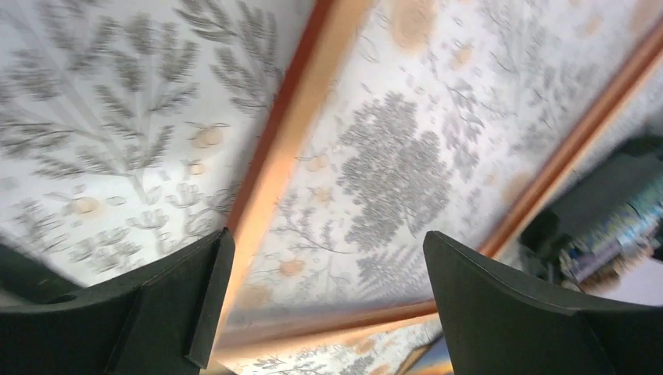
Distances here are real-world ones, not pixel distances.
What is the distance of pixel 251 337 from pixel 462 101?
251 millimetres

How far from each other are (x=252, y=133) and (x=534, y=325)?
15.3 centimetres

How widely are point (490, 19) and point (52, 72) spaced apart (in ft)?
0.761

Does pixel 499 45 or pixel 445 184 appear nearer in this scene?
pixel 499 45

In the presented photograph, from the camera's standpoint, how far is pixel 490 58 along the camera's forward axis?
0.753 feet

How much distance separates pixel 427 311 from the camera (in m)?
0.414

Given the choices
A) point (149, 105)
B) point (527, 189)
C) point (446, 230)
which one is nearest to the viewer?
point (149, 105)

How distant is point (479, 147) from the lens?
0.283 meters

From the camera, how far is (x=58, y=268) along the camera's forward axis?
17.5 centimetres

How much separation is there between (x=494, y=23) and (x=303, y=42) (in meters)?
0.132

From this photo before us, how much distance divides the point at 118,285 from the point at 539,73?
0.998 feet

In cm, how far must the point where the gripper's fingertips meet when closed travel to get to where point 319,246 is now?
11.5

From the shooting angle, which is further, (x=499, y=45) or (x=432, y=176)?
(x=432, y=176)

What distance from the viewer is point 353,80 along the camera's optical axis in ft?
0.627

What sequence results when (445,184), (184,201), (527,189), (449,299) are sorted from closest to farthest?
1. (449,299)
2. (184,201)
3. (445,184)
4. (527,189)

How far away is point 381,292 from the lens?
350 millimetres

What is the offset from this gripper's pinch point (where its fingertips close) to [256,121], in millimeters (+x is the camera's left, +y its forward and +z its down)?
(38, 29, -56)

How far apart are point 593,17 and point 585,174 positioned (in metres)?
0.230

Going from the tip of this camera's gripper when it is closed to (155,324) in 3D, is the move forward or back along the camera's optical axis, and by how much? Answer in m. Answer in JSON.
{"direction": "back", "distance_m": 0.065}

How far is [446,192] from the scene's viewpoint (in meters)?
0.299

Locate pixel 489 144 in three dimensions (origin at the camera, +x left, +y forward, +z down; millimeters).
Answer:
(-134, 287, -40)

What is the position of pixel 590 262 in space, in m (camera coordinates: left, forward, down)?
(-0.331, 0.427, 0.092)

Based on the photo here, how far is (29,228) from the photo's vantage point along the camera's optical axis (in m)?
0.157

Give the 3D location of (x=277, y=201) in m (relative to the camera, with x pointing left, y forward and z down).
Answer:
(0.036, 0.215, 0.007)

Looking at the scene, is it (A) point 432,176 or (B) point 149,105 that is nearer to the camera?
(B) point 149,105

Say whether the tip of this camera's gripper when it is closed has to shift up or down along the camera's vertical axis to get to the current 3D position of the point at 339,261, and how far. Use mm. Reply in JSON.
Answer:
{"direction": "down", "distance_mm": 41}

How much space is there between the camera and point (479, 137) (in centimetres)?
27.4
